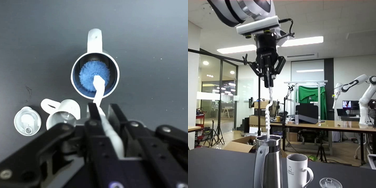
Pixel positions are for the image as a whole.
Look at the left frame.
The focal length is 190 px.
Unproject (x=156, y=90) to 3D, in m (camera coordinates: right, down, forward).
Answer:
(0.179, -0.012, 0.580)

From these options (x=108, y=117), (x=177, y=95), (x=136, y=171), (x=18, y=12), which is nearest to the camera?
(x=136, y=171)

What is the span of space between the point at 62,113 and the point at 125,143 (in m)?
0.413

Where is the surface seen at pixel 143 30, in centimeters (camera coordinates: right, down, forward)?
(13.0, -17.3, 53.9)

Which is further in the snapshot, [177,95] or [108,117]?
[177,95]

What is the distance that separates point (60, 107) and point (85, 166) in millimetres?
415

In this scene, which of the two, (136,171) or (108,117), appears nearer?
(136,171)

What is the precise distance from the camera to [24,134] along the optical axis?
23.49 inches

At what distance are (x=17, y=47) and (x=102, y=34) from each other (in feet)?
0.821

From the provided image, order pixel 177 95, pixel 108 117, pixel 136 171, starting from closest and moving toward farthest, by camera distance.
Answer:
pixel 136 171 < pixel 108 117 < pixel 177 95

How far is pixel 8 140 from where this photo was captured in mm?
618

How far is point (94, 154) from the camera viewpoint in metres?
0.091

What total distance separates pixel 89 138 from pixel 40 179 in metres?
0.034

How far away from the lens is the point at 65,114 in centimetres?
53.6

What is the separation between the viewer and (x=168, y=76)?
1.871ft

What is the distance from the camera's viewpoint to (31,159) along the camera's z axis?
0.291 feet

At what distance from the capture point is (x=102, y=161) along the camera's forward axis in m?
0.085

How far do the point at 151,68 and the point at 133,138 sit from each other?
480 mm

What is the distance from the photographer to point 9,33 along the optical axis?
0.534 meters

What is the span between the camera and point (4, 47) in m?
0.544

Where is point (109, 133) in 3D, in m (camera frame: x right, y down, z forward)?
(0.011, 0.028, 0.137)

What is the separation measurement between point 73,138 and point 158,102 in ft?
1.679

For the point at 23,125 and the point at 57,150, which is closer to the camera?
the point at 57,150
